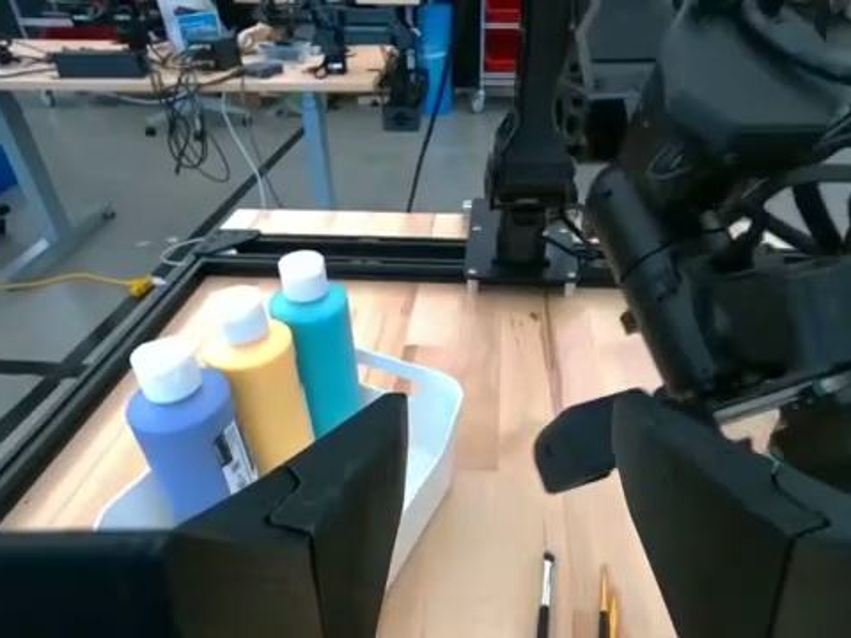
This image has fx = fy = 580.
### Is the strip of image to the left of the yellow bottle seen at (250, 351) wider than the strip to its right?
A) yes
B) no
B

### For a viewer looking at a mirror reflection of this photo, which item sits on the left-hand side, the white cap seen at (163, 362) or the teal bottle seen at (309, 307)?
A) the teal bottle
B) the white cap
A

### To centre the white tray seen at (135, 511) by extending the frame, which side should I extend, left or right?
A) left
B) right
A

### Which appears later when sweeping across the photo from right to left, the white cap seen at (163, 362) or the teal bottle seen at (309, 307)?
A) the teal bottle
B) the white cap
B

